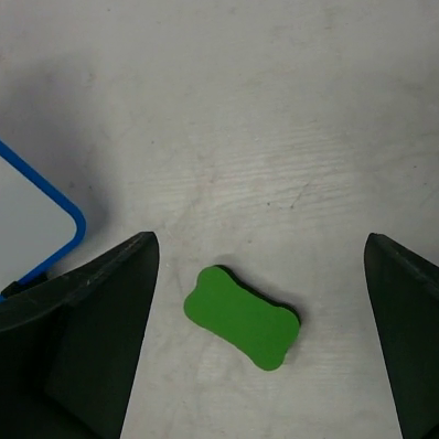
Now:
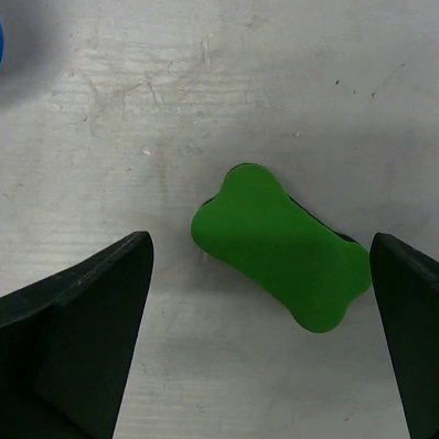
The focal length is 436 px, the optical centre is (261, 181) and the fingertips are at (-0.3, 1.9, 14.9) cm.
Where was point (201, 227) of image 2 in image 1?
[189, 307]
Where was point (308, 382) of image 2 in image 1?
[290, 410]
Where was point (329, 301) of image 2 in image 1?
[276, 347]
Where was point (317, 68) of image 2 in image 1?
[255, 198]
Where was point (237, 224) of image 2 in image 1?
[212, 302]
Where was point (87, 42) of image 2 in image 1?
[130, 209]
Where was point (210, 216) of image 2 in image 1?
[193, 300]
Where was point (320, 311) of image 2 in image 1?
[272, 354]
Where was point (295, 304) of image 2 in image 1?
[255, 351]
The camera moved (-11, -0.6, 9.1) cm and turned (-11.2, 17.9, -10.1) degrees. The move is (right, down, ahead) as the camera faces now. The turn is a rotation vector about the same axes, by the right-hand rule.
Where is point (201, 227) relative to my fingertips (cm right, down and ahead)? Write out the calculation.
In image 1: (189, 307)
Lens distortion: small
Corrected for the turn = (189, 307) rotated by (11.2, -17.9, 10.1) degrees = (26, 199)
Disparity in x = 26 - 201 = -175 px
Pixels from centre = 26 - 261 = -235 px
Depth = (focal length · move right - pixels from centre · move ahead) / disparity = (436 · (-11) - (-235) · 9.1) / (-175) = (-4796 - (-2138.5)) / (-175) = -2657.5 / (-175) = 15.2 cm
Right of the camera = (x - centre x) · depth / focal length = (201 - 261) · 15.2 / 436 = -2.1 cm
Down from the camera = (y - centre y) · depth / focal length = (227 - 181) · 15.2 / 436 = 1.6 cm
Offset = (right, down, depth) - fingertips = (-2.1, 1.6, 15.2) - (-0.3, 1.9, 14.9) = (-1.8, -0.3, 0.3) cm
Between the fingers? yes
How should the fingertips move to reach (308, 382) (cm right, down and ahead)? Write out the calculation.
In image 1: (290, 410)
Lens distortion: small
Corrected for the turn = (290, 410) rotated by (11.2, -17.9, 10.1) degrees = (122, 307)
Disparity in x = 122 - 308 = -186 px
Pixels from centre = 122 - 261 = -139 px
Depth = (focal length · move right - pixels from centre · move ahead) / disparity = (436 · (-11) - (-139) · 9.1) / (-186) = (-4796 - (-1264.9)) / (-186) = -3531.1 / (-186) = 19.0 cm
Right of the camera = (x - centre x) · depth / focal length = (308 - 261) · 19.0 / 436 = 2.0 cm
Down from the camera = (y - centre y) · depth / focal length = (382 - 181) · 19.0 / 436 = 8.8 cm
Offset = (right, down, depth) - fingertips = (2.0, 8.8, 19.0) - (-0.3, 1.9, 14.9) = (2.3, 6.9, 4.1) cm
Between the fingers? no
